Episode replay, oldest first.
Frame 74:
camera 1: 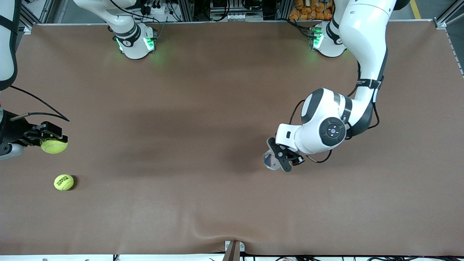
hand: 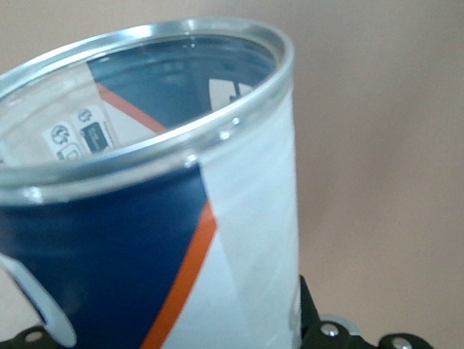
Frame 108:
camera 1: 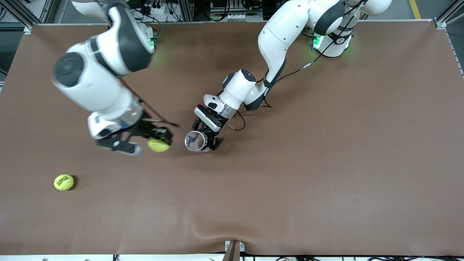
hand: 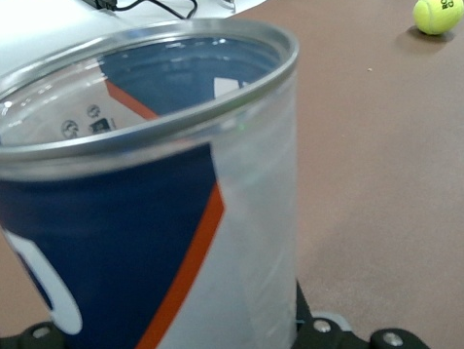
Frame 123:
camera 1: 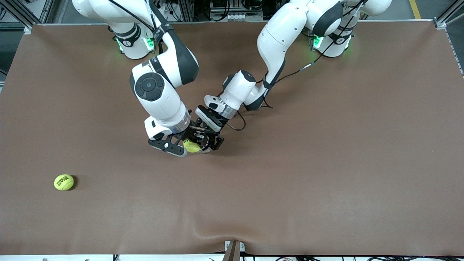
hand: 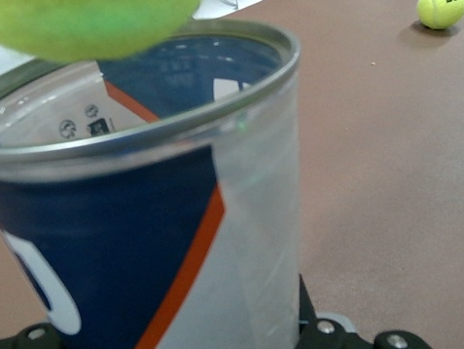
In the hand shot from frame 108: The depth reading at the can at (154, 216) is seven centimetres.
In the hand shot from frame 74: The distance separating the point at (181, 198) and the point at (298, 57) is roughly twenty-eight centimetres.
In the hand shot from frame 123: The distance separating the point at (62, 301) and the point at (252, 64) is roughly eight centimetres.
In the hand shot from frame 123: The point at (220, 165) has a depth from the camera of seven centimetres.
